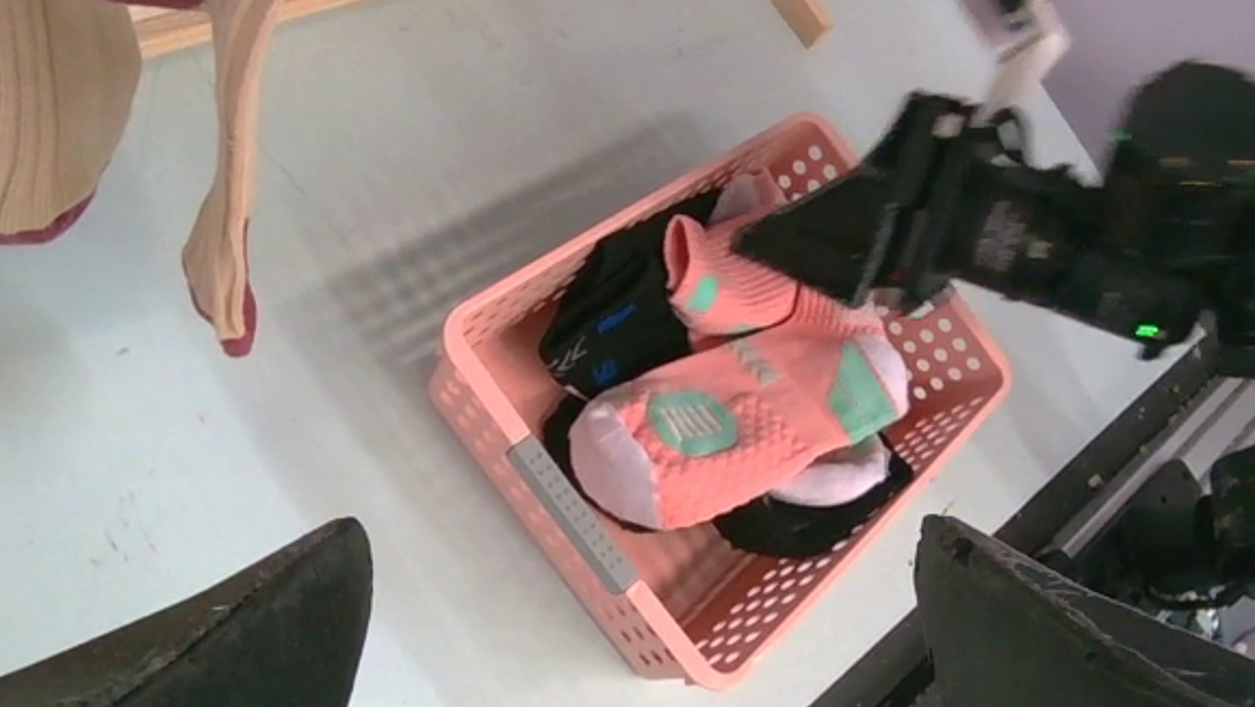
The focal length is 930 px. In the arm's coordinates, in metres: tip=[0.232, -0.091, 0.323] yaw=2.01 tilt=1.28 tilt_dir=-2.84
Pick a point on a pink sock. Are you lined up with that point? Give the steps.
Pink sock: at (701, 434)
Where the gripper would land, going straight down: (350, 701)
Gap right in the picture: about 0.150 m
Gap up in the picture: about 0.131 m
Picture right, in the arm's axes = (cos(yaw), sin(yaw)) = (cos(2.01), sin(2.01)) = (-0.425, 0.905)
Picture up, in the arm's axes = (-sin(yaw), cos(yaw)) = (-0.905, -0.425)
Move = gap right * picture right + gap up * picture up = 0.150 * (-0.425, 0.905) + 0.131 * (-0.905, -0.425) = (-0.182, 0.080) m
Target = tip + move = (0.232, -0.091) + (-0.182, 0.080) = (0.050, -0.011) m
Distance to move = sqrt((-0.182)^2 + 0.080^2) = 0.199 m
Lined up (within 0.02 m)? 0.199 >= 0.02, so no
